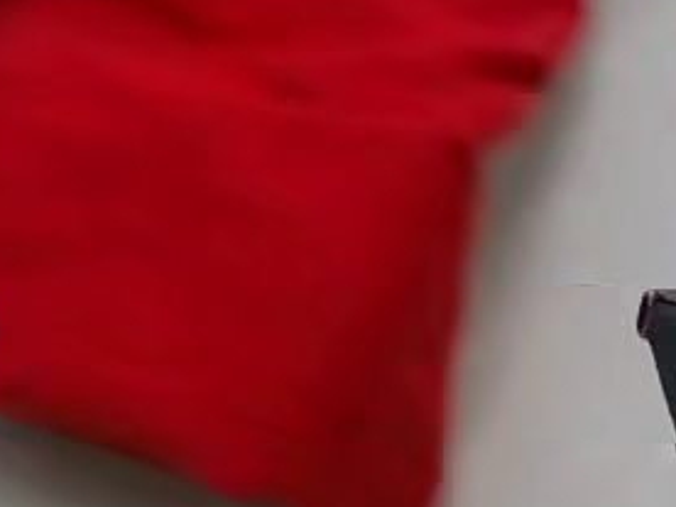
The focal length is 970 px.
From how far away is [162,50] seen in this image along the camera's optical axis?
205 mm

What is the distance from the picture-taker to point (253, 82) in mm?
194

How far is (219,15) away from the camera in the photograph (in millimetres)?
208

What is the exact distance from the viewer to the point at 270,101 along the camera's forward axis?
18.6 centimetres

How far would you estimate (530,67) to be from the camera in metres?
0.187

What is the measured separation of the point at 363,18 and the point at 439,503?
9.8 cm

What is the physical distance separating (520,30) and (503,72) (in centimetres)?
1.2

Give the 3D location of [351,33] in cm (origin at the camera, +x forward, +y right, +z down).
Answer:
(19.7, 0.2, -4.5)

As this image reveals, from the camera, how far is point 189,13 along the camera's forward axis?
210 millimetres

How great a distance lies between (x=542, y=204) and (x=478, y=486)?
6.9cm

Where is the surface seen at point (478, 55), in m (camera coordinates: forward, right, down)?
(0.188, 0.026, -0.038)

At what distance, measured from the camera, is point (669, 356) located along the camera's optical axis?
10.2cm

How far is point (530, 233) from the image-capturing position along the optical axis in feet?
0.642

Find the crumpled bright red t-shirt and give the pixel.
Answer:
[160,126]
